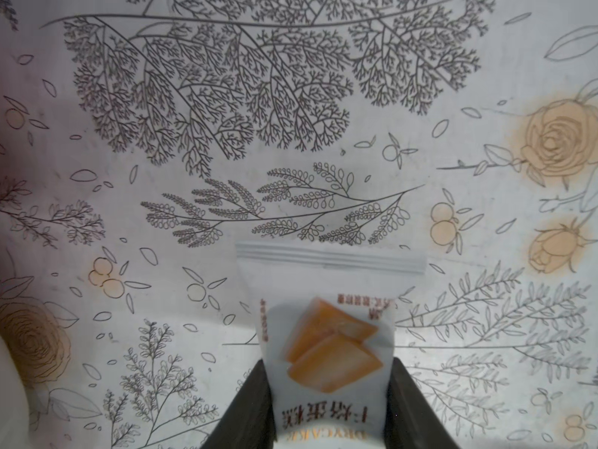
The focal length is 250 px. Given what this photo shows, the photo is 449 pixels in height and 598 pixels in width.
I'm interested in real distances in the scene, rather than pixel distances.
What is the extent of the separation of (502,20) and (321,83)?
0.205 ft

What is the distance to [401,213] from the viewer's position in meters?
0.093

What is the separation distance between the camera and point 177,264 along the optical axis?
0.363ft

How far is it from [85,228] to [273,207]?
81mm

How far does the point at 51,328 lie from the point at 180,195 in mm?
87

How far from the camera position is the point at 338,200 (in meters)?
0.096

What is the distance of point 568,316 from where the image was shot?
9.0 cm

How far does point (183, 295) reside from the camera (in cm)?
11.3

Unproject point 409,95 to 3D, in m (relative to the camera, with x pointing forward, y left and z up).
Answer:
(0.086, -0.039, 0.043)

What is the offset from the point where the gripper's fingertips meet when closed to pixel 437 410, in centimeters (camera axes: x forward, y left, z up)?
(1.1, -5.2, -2.6)

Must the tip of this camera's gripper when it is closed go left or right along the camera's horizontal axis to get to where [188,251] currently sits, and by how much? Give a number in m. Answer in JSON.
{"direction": "left", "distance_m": 0.054}

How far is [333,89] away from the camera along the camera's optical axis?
89 mm

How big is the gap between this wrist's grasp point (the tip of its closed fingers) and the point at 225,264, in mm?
54

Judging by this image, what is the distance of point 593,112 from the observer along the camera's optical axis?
0.252ft

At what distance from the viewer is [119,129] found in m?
0.104

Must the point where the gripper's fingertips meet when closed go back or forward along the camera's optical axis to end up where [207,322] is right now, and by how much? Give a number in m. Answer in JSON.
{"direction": "forward", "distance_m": 0.018}

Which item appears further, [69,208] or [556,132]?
[69,208]

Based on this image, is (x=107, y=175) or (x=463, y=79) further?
(x=107, y=175)

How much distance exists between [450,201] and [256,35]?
0.295 ft

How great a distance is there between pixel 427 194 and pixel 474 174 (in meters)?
0.018

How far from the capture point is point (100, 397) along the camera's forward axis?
5.01 inches

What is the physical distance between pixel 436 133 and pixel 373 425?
0.095 meters

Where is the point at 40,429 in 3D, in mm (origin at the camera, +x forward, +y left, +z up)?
(136, 126, -94)

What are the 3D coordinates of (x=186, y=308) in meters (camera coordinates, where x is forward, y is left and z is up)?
(0.113, 0.048, -0.034)
